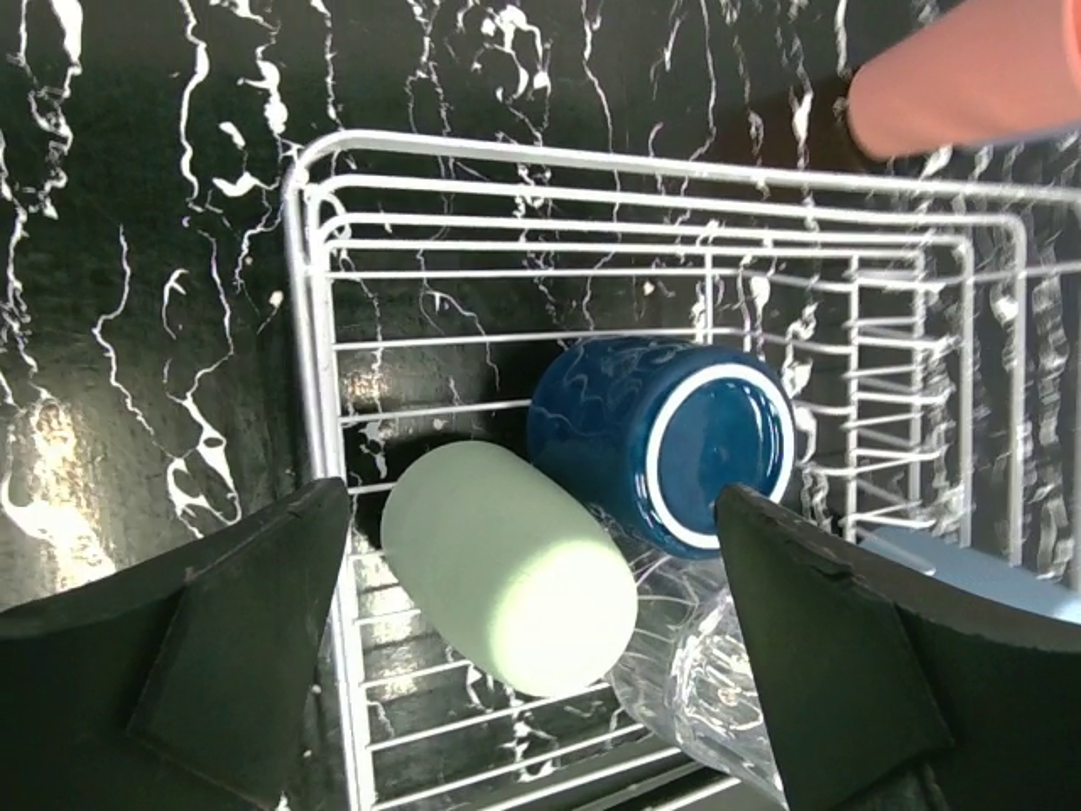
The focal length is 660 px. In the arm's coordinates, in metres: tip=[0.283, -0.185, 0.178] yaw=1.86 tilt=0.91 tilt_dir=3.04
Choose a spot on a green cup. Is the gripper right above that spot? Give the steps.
Green cup: at (505, 568)
Spot straight below the gripper: (377, 436)
Error right in the image ≈ 0.013 m
Error up in the image ≈ -0.030 m
Image right, in the arm's axes = (cos(yaw), sin(yaw)) = (cos(1.86), sin(1.86)) = (-0.285, 0.958)
Image up, in the arm's axes = (-sin(yaw), cos(yaw)) = (-0.958, -0.285)
Move = error right × image right + error up × image up = 0.013 × (-0.285, 0.958) + (-0.030) × (-0.958, -0.285) = (0.025, 0.021) m
New position = tip + move = (0.283, -0.185) + (0.025, 0.021) = (0.308, -0.164) m
Distance to move = √(0.025² + 0.021²) = 0.033 m
Lined up (within 0.02 m)? 0.033 ≥ 0.02, so no
